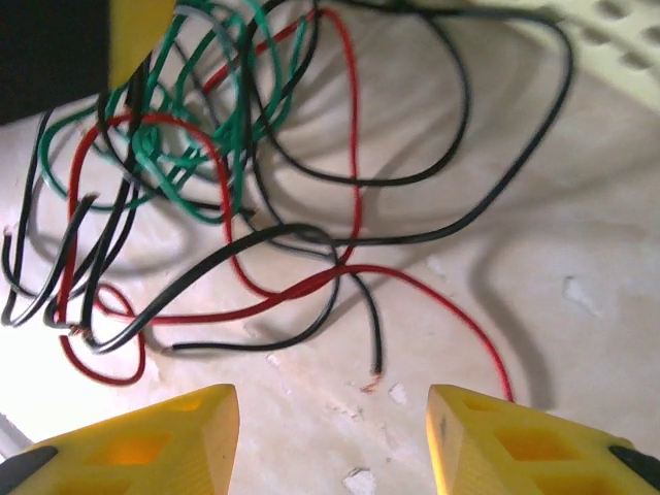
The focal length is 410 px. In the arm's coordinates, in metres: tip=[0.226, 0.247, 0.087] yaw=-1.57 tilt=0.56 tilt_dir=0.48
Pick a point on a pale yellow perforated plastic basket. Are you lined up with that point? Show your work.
Pale yellow perforated plastic basket: pixel (615, 33)
Where the gripper would land: (382, 347)
Offset right in the image: about 0.076 m
Offset up in the image: about 0.101 m
Image right, in the arm's axes = (cos(yaw), sin(yaw)) = (cos(-1.57), sin(-1.57)) = (0.001, -1.000)
Image up, in the arm's axes = (-sin(yaw), cos(yaw)) = (1.000, 0.001)
Move = offset right * image right + offset up * image up = 0.076 * (0.001, -1.000) + 0.101 * (1.000, 0.001) = (0.101, -0.076) m
Goal = tip + move = (0.226, 0.247) + (0.101, -0.076) = (0.327, 0.171) m
Length of the move = sqrt(0.101^2 + (-0.076)^2) = 0.126 m
Lined up (within 0.02 m)? 0.126 >= 0.02, so no
